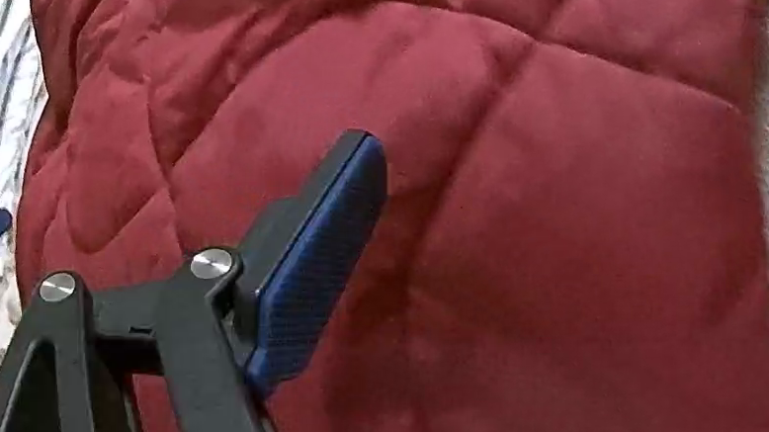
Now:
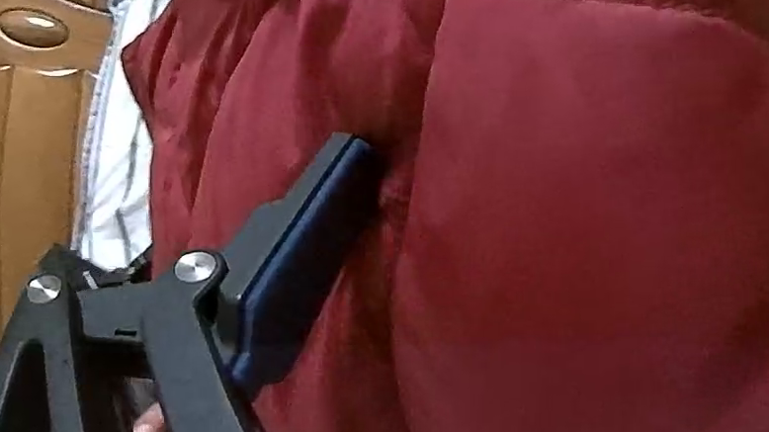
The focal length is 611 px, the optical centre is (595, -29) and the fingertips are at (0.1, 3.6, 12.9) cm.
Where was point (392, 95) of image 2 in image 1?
[458, 119]
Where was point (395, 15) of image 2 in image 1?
[479, 58]
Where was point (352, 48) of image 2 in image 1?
[418, 73]
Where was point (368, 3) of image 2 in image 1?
[444, 42]
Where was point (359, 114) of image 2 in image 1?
[409, 126]
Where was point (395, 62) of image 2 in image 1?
[471, 94]
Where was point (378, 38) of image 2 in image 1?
[453, 71]
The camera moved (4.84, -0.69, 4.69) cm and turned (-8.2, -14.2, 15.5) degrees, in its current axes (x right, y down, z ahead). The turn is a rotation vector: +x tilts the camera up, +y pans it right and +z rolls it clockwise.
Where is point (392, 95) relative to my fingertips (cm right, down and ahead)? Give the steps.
In image 1: (458, 119)
Lens distortion: small
With the camera's turn undone = (458, 119) rotated by (8.2, 14.2, -15.5) degrees = (642, 38)
Parallax in x = 642 − 392 = 250 px
Pixels from centre = 642 − 595 = 47 px
Depth = (focal length × move right − pixels from centre × move ahead) / parallax = (611 × 4.84 − 47 × 4.69) / 250 = (2957.24 − 220.43) / 250 = 2736.81 / 250 = 10.9 cm
Right of the camera ≈ -3.9 cm
Down from the camera ≈ 2.4 cm
Offset = (right, down, depth) − fingertips = (-3.9, 2.4, 10.9) − (0.1, 3.6, 12.9) = (-4.0, -1.2, -2.0) cm
Would the fingertips close on that exact spot? maybe
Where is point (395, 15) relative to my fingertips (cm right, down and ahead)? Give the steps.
In image 1: (479, 58)
Lens distortion: small
With the camera's turn undone = (479, 58) rotated by (8.2, 14.2, -15.5) degrees = (646, -23)
Parallax in x = 646 − 395 = 251 px
Pixels from centre = 646 − 595 = 51 px
Depth = (focal length × move right − pixels from centre × move ahead) / parallax = (611 × 4.84 − 51 × 4.69) / 251 = (2957.24 − 239.19) / 251 = 2718.05 / 251 = 10.8 cm
Right of the camera ≈ -3.7 cm
Down from the camera ≈ 0.8 cm
Offset = (right, down, depth) − fingertips = (-3.7, 0.8, 10.8) − (0.1, 3.6, 12.9) = (-3.8, -2.8, -2.1) cm
Would the fingertips close on that exact spot? no
